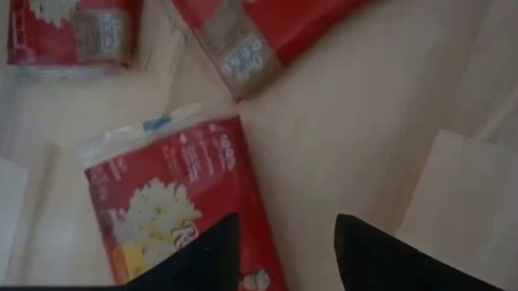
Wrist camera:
the falling popcorn bag at <72, 31> side-to-side offset = left 12.2 cm
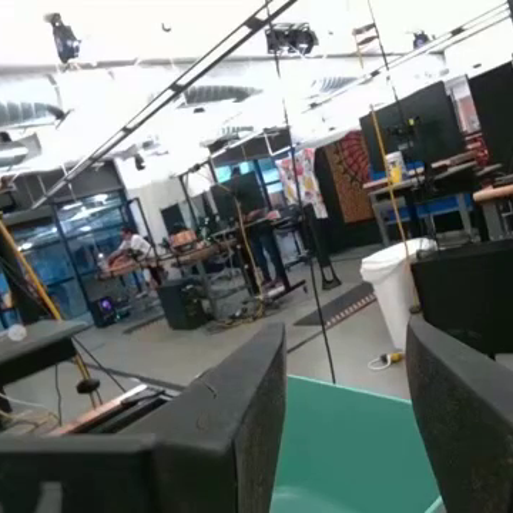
the teal basket at <354, 469> side-to-side offset = right 2.7 cm
